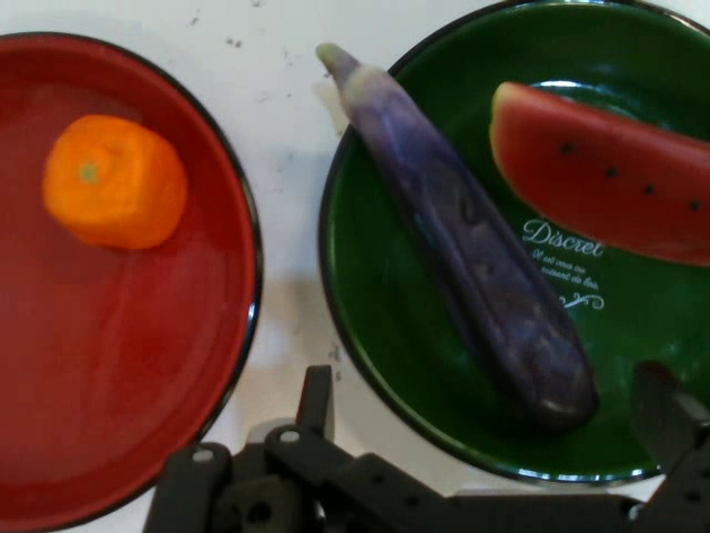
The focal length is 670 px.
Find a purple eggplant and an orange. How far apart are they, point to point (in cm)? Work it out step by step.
Purple eggplant: at (477, 254), depth ≈ 29.3 cm
Orange: at (117, 181), depth ≈ 31.3 cm
Offset in the image plane ≈ 16.7 cm
Depth offset = 31.3 - 29.3 = 2.0 cm
Straight-line distance = √(offset in the image plane² + depth offset²) = √(16.7² + 2.0²) = 16.8 cm
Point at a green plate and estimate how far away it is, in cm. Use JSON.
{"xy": [377, 366], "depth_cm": 31.2}
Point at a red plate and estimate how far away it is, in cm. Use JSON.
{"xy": [112, 366], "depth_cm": 35.3}
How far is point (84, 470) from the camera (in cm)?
34.5
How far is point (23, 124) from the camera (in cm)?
37.0
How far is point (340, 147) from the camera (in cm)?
32.0
